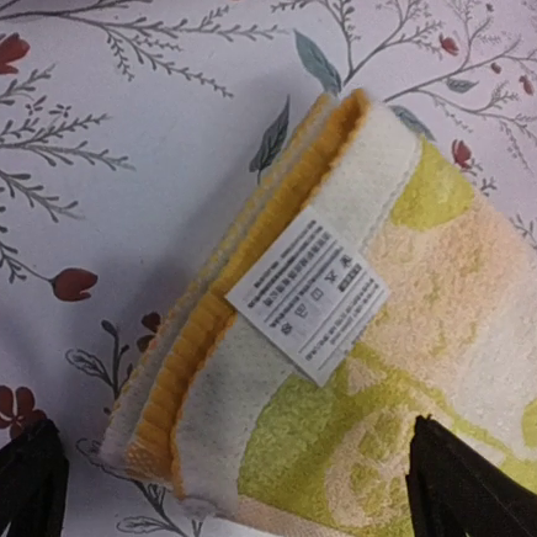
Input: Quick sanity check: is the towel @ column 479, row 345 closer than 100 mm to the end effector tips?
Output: yes
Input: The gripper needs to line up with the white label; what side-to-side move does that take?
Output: right 18 mm
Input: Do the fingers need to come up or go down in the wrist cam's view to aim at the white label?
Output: up
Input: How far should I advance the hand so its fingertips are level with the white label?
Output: 20 mm
